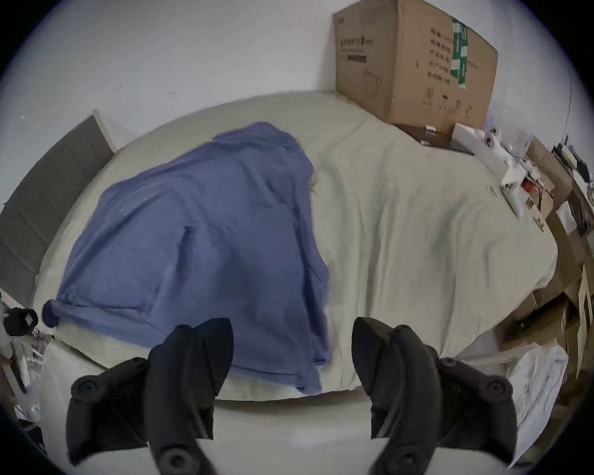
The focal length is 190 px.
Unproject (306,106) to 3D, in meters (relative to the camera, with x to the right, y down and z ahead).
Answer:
(0.040, -0.497, 0.598)

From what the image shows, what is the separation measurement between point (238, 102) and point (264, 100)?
14.2 centimetres

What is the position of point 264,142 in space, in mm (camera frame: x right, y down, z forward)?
(-69, -208, 371)

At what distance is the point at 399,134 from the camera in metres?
0.433

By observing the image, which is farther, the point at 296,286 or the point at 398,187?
the point at 398,187

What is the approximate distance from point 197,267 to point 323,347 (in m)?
0.174

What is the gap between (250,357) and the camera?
149mm

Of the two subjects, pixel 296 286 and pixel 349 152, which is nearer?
pixel 296 286

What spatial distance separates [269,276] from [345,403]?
0.518ft

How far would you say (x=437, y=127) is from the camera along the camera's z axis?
49.2cm

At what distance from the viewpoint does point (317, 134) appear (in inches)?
16.56

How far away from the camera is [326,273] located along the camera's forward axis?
0.661 feet

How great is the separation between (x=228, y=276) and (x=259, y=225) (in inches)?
3.12

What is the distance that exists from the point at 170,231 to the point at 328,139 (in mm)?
384

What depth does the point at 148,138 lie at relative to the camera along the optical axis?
67.4 cm

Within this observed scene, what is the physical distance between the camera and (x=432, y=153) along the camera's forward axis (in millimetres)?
373

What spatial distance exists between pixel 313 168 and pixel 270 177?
8.2 centimetres

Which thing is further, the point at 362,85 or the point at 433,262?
the point at 362,85

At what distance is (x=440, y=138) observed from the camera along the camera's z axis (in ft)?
1.489

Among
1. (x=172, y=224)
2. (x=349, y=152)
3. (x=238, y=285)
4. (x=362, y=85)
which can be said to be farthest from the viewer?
(x=362, y=85)

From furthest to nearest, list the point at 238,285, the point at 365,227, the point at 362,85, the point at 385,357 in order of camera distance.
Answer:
1. the point at 362,85
2. the point at 365,227
3. the point at 238,285
4. the point at 385,357

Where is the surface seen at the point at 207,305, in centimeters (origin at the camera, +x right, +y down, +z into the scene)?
(-9.9, 7.5, 18.4)

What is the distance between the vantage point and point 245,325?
17.2 cm
